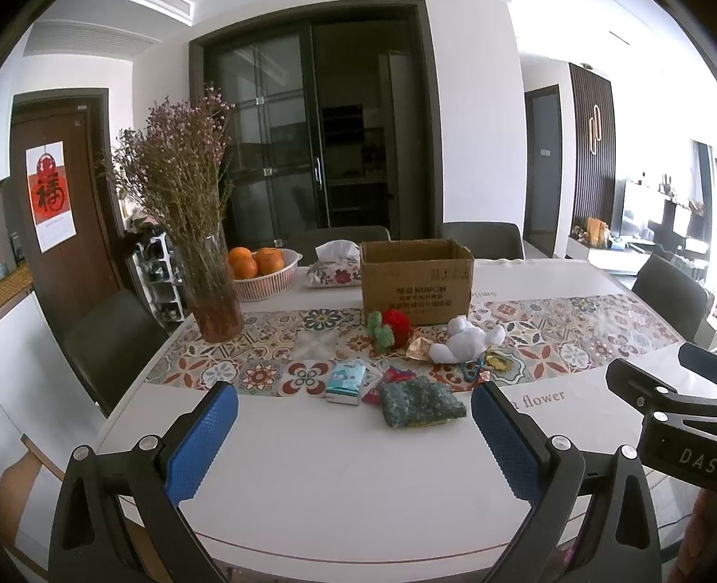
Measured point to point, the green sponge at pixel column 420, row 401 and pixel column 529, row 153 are 390.3 cm apart.
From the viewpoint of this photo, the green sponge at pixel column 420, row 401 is 39.2 cm away.
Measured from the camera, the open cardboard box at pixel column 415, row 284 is 56.1 cm away.
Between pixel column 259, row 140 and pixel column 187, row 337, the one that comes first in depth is pixel column 187, row 337.
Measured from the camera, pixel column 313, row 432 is 38.4 cm away.
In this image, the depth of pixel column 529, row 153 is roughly 293.0 cm.
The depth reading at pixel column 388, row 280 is 55.8 cm.
